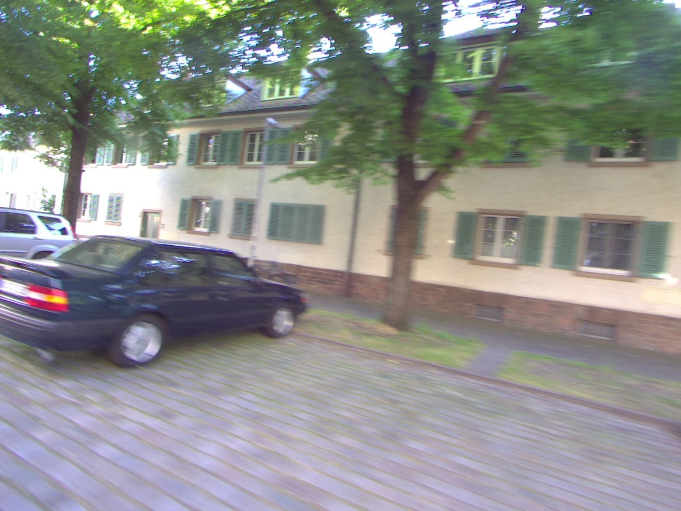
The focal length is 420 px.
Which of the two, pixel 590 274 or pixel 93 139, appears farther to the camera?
pixel 93 139

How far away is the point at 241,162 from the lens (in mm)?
17125

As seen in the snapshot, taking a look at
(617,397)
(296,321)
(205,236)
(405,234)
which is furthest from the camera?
(205,236)

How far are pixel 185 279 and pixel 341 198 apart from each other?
972 centimetres

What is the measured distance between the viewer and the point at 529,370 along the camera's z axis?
6.73 meters

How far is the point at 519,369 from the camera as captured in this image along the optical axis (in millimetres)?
6581

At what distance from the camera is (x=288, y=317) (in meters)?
7.14

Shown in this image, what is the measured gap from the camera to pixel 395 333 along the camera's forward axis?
8079 millimetres

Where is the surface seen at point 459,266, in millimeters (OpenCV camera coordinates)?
(3547, 328, 12812)

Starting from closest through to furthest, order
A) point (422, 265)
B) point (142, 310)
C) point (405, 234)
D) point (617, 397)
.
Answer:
point (142, 310), point (617, 397), point (405, 234), point (422, 265)

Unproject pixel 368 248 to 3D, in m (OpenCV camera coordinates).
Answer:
(0.94, -0.21, 14.18)

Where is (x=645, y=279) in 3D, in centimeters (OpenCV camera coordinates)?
(752, 59, 1076)

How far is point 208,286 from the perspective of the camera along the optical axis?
18.0 feet

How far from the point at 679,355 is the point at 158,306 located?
1156cm

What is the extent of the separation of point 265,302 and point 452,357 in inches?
123

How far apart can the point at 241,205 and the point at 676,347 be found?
14.2 m

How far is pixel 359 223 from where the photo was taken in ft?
47.3

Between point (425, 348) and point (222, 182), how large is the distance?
12877 millimetres

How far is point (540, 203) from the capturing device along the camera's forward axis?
1195cm

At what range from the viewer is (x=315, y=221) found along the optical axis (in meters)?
15.1

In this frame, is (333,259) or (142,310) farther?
(333,259)

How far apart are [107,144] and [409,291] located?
1486cm

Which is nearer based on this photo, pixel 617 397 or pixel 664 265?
pixel 617 397
